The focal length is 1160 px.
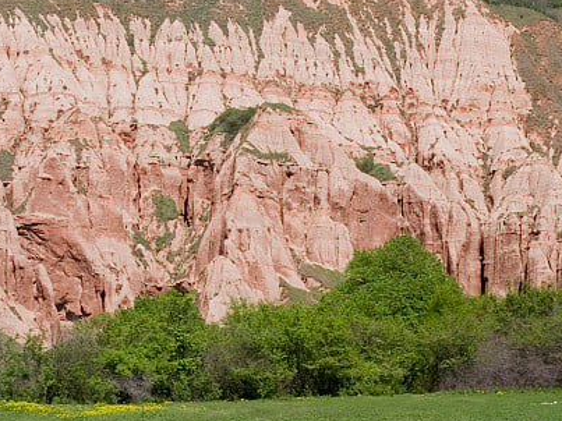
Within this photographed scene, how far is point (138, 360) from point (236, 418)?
12819 millimetres

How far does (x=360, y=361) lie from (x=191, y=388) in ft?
25.6

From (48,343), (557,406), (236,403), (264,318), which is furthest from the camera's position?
(48,343)

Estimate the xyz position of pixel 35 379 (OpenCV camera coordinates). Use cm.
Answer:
(-994, 686, 4700)

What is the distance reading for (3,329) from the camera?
225ft

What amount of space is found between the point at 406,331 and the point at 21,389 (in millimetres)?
21933

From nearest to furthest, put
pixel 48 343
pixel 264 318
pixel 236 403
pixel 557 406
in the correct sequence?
1. pixel 557 406
2. pixel 236 403
3. pixel 264 318
4. pixel 48 343

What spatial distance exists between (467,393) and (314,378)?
6.72 m

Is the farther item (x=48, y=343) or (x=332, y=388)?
(x=48, y=343)

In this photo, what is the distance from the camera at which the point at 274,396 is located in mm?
50528

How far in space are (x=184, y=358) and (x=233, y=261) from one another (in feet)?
95.9

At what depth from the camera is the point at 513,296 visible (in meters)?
65.0

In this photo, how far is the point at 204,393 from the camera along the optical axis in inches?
1971

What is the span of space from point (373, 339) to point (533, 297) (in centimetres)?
1187

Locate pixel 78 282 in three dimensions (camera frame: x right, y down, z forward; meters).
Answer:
(-13.62, 4.85, 78.13)

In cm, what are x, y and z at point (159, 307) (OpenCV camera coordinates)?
(-570, 455, 5466)

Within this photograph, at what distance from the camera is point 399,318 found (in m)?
68.6

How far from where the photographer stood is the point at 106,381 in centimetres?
4757

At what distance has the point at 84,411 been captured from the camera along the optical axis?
127 feet

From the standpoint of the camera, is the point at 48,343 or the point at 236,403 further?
the point at 48,343

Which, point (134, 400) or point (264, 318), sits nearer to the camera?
point (134, 400)

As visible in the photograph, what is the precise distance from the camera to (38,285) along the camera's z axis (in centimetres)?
7681

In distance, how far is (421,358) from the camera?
55.8m
